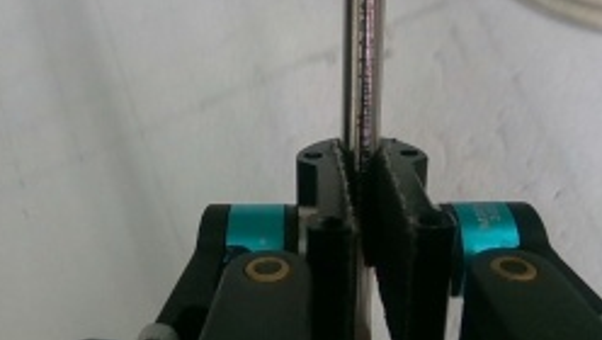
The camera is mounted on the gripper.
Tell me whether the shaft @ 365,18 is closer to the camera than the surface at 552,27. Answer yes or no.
Yes.
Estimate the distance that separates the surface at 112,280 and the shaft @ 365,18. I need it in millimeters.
132 millimeters.
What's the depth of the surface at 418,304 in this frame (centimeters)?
7.7 centimeters.
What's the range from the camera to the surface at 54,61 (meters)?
0.199 meters.
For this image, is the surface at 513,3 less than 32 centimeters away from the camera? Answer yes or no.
Yes.
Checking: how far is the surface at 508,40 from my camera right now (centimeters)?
18.3 centimeters.
